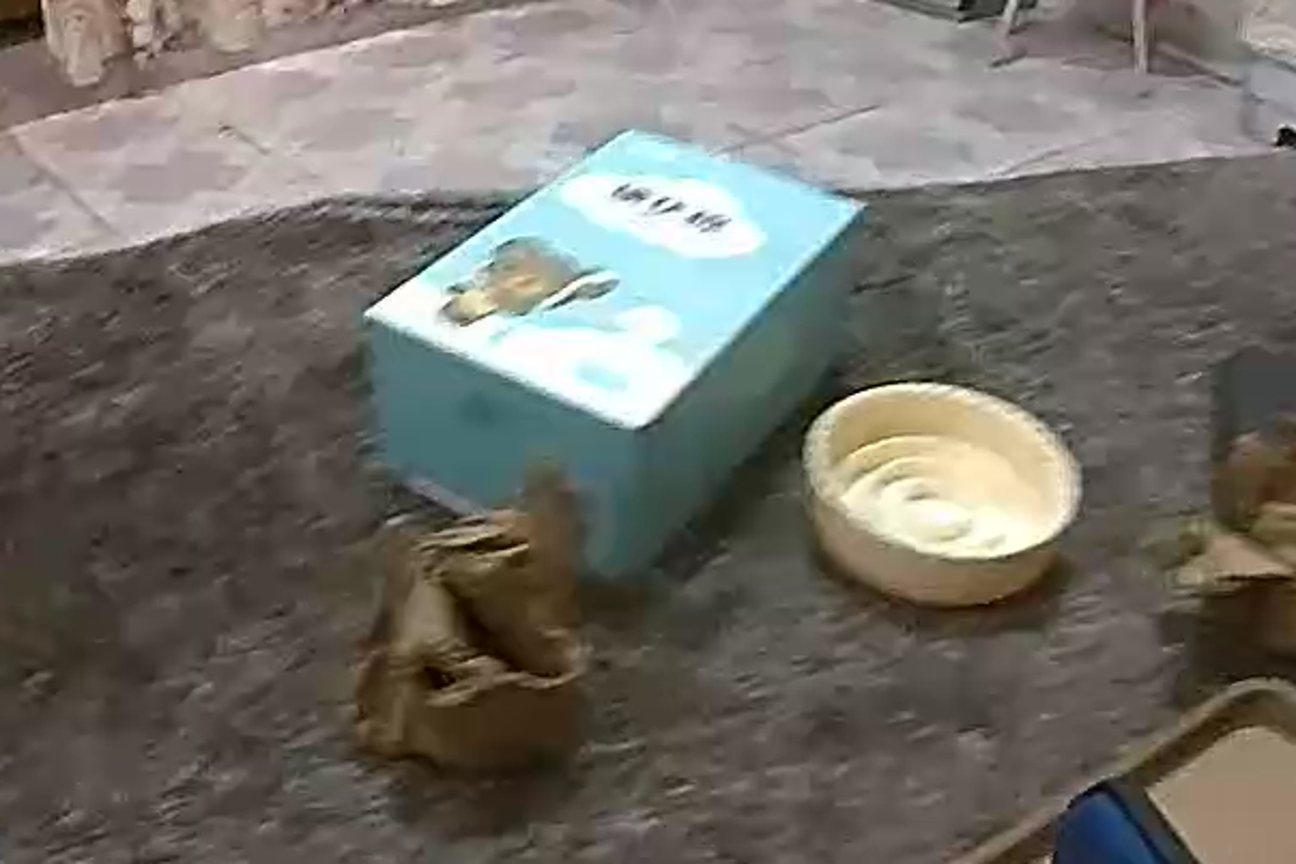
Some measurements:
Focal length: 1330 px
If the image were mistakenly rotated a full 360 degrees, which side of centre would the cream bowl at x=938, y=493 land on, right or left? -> Right.
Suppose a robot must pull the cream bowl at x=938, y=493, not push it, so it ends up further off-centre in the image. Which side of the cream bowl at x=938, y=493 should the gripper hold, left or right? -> Right.
